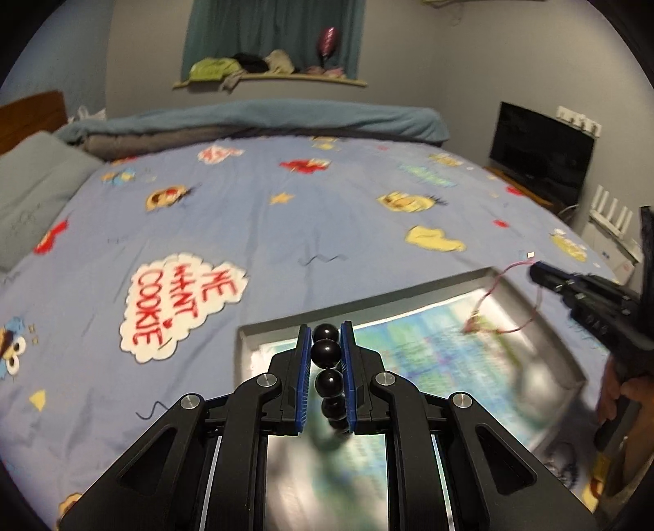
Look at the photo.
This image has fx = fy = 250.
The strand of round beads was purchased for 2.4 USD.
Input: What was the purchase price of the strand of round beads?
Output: 2.4 USD
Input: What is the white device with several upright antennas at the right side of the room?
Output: A wireless router
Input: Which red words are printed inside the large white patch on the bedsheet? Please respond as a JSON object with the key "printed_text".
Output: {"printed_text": "COOKIE THIEF"}
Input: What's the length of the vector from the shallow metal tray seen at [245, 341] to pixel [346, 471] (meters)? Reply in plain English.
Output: Best guess: 0.13 m.
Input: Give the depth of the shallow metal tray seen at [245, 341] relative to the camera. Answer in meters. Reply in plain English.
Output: Roughly 0.19 m from the viewpoint.
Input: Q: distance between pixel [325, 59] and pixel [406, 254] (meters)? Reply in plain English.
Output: Looks like 2.65 m.
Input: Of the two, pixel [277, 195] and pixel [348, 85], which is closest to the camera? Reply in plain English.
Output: Pixel [277, 195], I think.
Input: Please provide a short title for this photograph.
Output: Gripper Holding Dark Beads Above Bed
